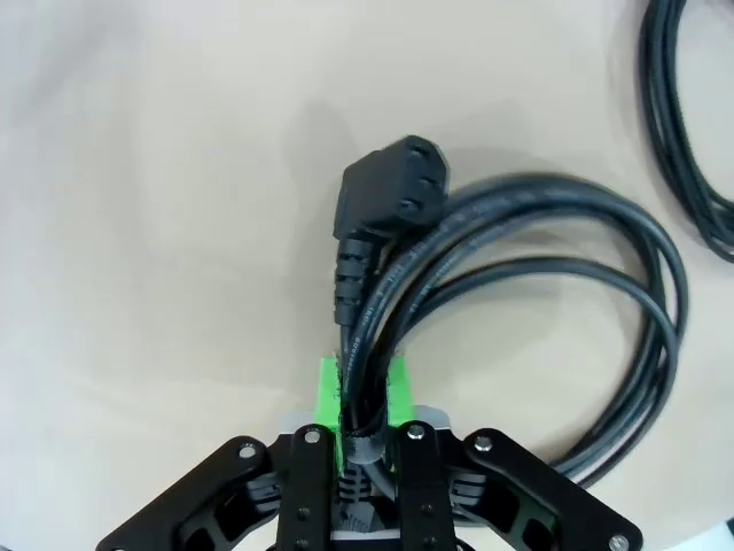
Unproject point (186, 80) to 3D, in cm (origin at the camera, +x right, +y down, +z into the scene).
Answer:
(-6.4, -7.2, 12.7)

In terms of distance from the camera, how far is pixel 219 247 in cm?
14.3

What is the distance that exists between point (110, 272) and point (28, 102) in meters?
0.088

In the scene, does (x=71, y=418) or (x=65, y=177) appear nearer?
(x=65, y=177)

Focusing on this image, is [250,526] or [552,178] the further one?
[552,178]

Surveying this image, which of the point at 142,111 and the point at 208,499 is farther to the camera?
the point at 142,111

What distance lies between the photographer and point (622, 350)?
0.161 metres

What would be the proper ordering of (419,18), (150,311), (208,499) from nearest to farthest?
(208,499) → (419,18) → (150,311)

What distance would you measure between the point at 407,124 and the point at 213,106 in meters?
0.068

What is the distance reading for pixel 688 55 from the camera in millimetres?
125

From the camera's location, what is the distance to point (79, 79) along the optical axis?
12.3 cm

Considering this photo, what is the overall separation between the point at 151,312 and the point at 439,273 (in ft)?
0.363

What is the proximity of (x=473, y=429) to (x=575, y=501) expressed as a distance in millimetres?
91

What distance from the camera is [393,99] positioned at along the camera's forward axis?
132 millimetres

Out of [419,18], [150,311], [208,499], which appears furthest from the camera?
[150,311]

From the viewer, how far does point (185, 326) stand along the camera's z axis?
151 millimetres

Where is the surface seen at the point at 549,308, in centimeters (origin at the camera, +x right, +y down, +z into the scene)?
(7.3, 1.0, 15.4)

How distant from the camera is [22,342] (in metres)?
0.151

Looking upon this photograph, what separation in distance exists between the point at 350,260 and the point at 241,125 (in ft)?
0.202

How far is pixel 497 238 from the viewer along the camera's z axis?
5.29 inches

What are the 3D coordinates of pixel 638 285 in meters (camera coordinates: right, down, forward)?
(0.110, 0.001, 0.142)

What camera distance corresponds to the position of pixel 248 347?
154 millimetres

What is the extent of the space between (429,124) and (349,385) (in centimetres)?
9.1
